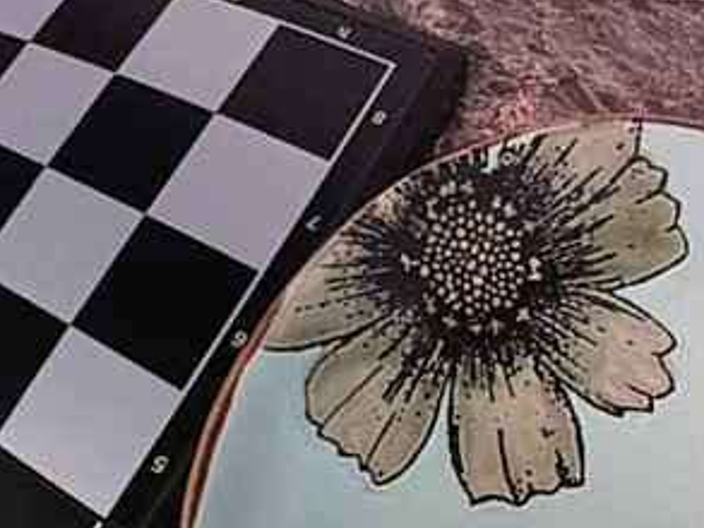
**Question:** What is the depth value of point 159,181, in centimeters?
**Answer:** 19.2

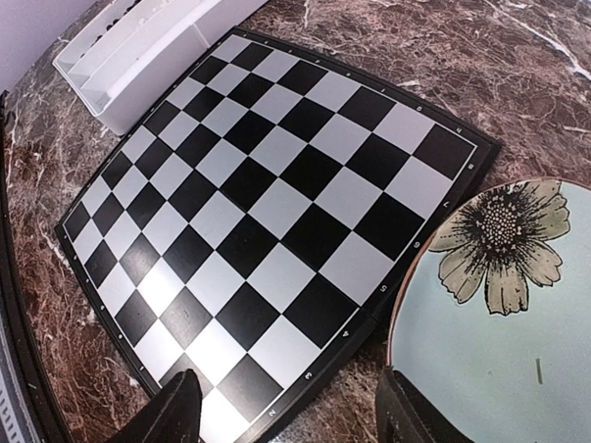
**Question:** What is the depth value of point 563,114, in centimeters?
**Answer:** 19.8

